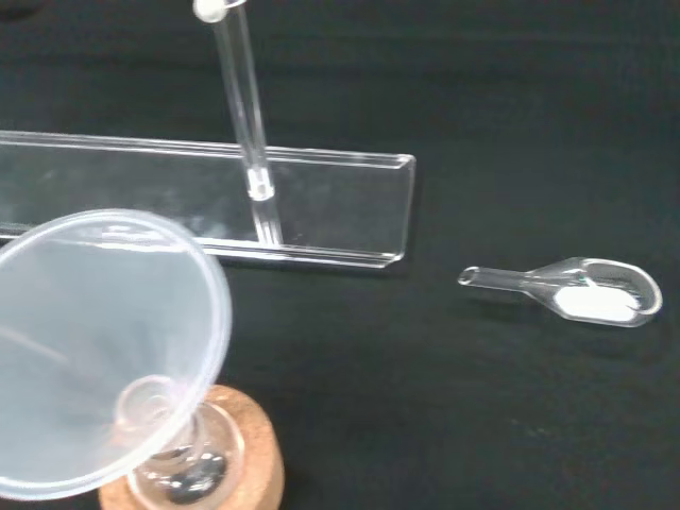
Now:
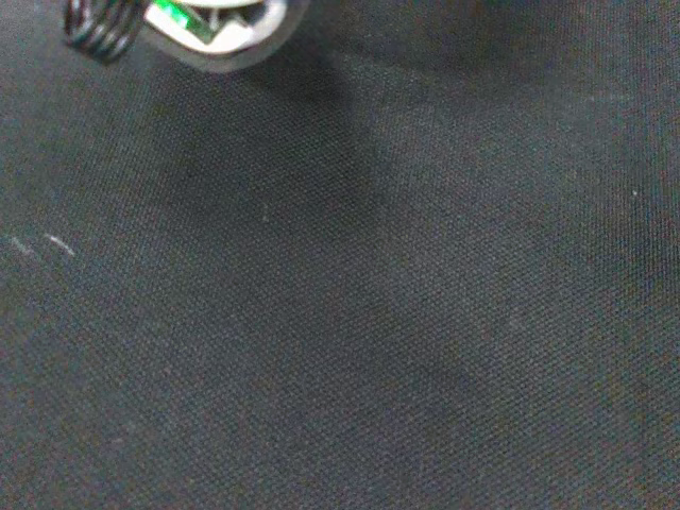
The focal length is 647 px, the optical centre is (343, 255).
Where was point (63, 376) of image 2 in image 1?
[566, 469]
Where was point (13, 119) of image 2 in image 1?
[515, 383]
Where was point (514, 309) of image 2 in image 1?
out of view
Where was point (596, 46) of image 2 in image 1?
out of view
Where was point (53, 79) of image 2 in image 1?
[522, 368]
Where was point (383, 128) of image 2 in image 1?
[644, 377]
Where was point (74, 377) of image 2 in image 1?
[569, 469]
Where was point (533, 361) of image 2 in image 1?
out of view
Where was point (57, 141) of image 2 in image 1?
[532, 390]
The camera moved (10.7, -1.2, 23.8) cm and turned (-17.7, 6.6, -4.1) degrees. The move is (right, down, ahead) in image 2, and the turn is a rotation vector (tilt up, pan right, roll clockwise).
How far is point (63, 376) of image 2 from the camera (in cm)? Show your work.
Same point in image 1: (566, 469)
Lens distortion: small
With the camera's turn undone = (566, 469) rotated by (17.7, -6.6, 4.1) degrees = (468, 270)
Shift in x = 468 - 63 = 405 px
Pixels from centre = 468 - 343 = 125 px
Depth = (focal length · move right - pixels from centre · move ahead) / shift = (647 · 10.7 - 125 · 23.8) / 405 = (6922.9 - 2975) / 405 = 3947.9 / 405 = 9.7 cm
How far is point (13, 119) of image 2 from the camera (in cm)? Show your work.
Same point in image 1: (515, 383)
Lens distortion: small
With the camera's turn undone = (515, 383) rotated by (17.7, -6.6, 4.1) degrees = (433, 189)
Shift in x = 433 - 13 = 420 px
Pixels from centre = 433 - 343 = 90 px
Depth = (focal length · move right - pixels from centre · move ahead) / shift = (647 · 10.7 - 90 · 23.8) / 420 = (6922.9 - 2142) / 420 = 4780.9 / 420 = 11.4 cm
